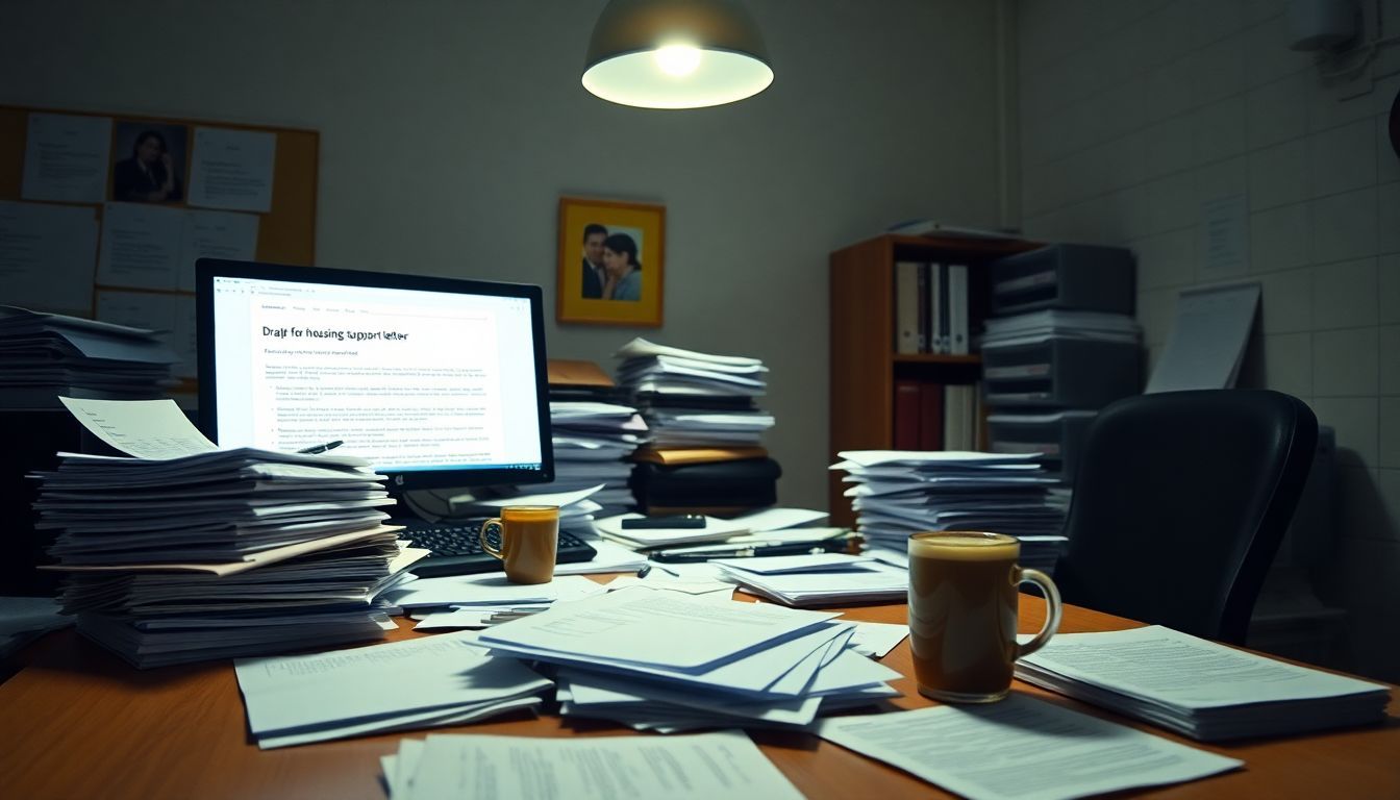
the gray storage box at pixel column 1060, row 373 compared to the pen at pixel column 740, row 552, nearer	the pen
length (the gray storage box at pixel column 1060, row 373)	0.32 metres
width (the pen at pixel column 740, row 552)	0.01 metres
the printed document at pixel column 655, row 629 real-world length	0.28 metres
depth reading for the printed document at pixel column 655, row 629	0.93 metres
